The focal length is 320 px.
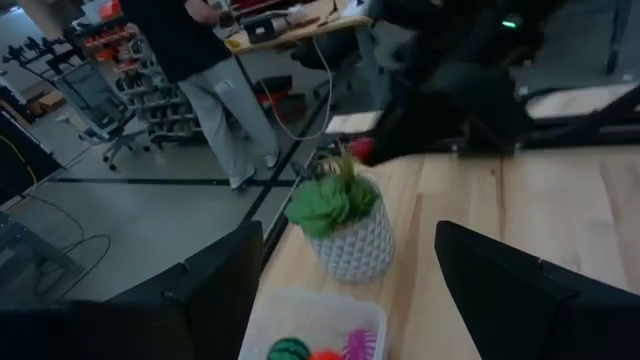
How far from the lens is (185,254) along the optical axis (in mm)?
2129

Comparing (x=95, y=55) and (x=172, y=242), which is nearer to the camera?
(x=172, y=242)

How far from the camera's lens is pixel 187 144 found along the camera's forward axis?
3444 millimetres

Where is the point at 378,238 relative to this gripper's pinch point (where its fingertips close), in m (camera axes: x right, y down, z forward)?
(0.072, 0.062, 0.362)

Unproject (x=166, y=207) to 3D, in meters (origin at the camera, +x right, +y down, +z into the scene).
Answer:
(-1.283, 0.205, 2.660)

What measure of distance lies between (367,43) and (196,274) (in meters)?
2.56

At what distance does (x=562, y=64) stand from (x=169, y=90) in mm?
3149

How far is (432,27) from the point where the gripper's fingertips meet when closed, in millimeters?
179

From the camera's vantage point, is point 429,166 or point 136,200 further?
point 136,200

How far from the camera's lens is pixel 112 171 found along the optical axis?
359.7 cm

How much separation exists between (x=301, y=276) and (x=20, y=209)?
4582mm

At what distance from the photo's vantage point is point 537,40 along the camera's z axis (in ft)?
0.71

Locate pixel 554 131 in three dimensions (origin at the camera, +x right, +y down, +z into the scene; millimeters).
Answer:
(427, -94, 589)

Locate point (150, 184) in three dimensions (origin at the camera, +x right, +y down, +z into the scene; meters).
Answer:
(-1.634, 0.018, 3.069)

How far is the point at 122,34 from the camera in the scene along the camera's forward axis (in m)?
2.75

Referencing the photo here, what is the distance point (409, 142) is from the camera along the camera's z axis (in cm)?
24.9

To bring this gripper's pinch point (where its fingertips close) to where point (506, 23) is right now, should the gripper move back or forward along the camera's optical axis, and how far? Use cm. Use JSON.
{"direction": "forward", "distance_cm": 10.1}

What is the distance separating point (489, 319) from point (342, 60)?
8.793 feet

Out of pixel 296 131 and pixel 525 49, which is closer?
pixel 525 49

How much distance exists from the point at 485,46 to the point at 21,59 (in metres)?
7.23

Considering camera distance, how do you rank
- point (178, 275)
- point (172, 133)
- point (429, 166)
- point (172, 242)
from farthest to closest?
point (172, 133) → point (172, 242) → point (429, 166) → point (178, 275)

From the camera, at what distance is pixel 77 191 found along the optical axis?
3.51 metres

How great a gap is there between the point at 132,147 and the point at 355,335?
3.96 metres

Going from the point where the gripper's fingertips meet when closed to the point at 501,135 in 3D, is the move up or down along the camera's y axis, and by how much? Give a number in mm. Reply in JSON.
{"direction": "up", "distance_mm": 45}

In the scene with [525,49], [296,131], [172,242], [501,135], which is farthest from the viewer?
[296,131]

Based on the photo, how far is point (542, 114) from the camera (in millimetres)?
661

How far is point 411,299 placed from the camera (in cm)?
47.2
